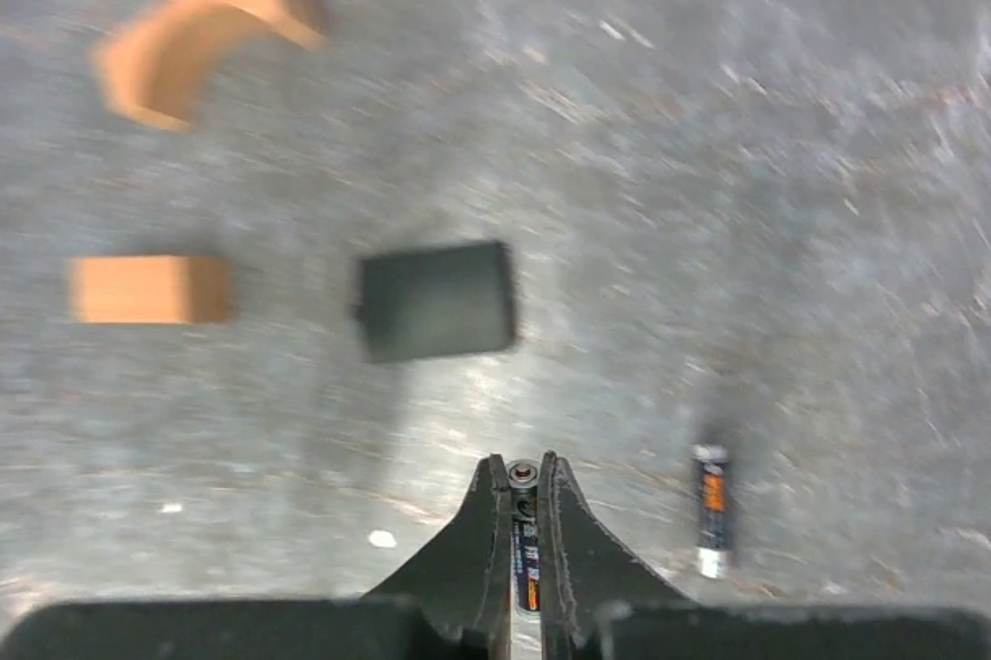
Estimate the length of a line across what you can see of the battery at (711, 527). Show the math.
True span ≈ 4.3 cm
Edge pixels: (711, 443), (711, 578)
Span in the image = 578 − 443 = 135 px
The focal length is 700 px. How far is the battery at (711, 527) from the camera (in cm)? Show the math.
Depth = focal length × true span / span in the image = 700 × 4.3 / 135 = 22.3 cm
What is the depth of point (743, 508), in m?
0.225
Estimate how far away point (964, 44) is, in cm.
19.6
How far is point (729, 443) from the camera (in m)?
0.225
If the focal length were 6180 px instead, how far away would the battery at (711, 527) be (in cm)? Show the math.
Depth = focal length × true span / span in the image = 6180 × 4.3 / 135 = 196.8 cm
